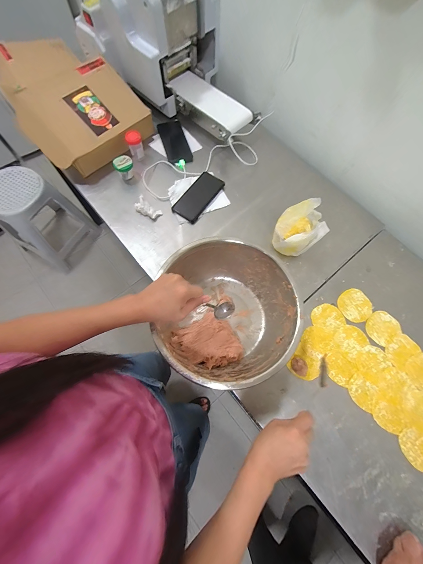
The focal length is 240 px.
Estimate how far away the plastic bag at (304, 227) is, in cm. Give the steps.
Edge pixels: (273, 247), (325, 221)
Real size across the line of sight ~ 14.2 cm
Size in pixels = sqrt((325 - 273)**2 + (247 - 221)**2) = 58 px
Distance from the camera = focal length * real size / size in pixels = 240 * 14.2 / 58 = 58.8 cm
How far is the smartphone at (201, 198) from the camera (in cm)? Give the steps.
Edge pixels: (215, 176), (182, 217)
Real size across the line of sight ~ 15.2 cm
Size in pixels = sqrt((215 - 182)**2 + (217 - 176)**2) = 53 px
Distance from the camera = focal length * real size / size in pixels = 240 * 15.2 / 53 = 68.8 cm
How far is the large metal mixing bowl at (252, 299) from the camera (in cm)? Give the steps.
Edge pixels: (223, 238), (223, 390)
Real size across the line of sight ~ 32.6 cm
Size in pixels = 390 - 238 = 152 px
Distance from the camera = focal length * real size / size in pixels = 240 * 32.6 / 152 = 51.5 cm
